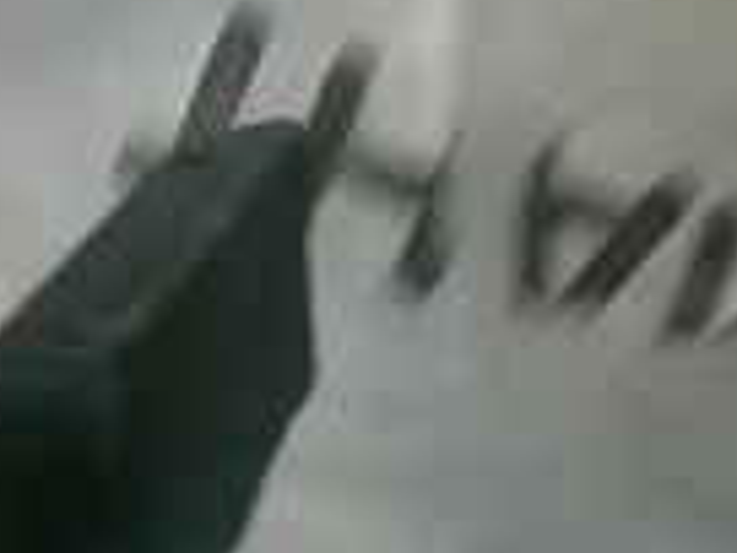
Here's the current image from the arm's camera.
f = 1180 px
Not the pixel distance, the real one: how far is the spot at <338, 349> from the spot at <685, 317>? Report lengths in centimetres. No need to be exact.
Around 5cm.
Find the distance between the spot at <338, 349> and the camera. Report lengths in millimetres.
I'd estimate 167mm.
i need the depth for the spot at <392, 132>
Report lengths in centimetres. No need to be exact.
Somewhere near 17cm.
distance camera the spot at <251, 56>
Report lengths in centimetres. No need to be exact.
I'd estimate 17cm.
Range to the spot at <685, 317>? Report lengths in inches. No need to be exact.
I'd estimate 6in.
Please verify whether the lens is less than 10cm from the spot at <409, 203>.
no
